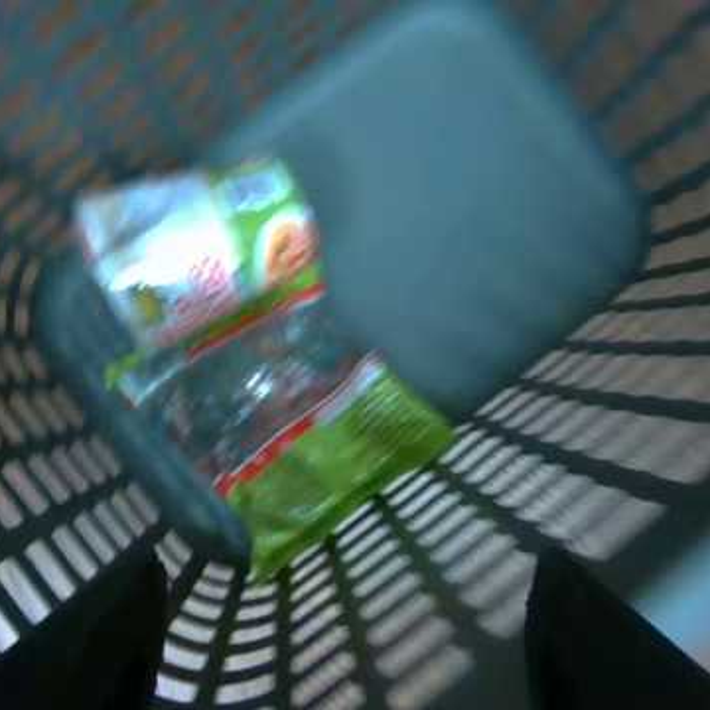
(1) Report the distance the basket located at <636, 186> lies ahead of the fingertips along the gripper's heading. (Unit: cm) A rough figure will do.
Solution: 33 centimeters
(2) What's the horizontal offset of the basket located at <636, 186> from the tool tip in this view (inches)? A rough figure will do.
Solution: 7 inches to the right
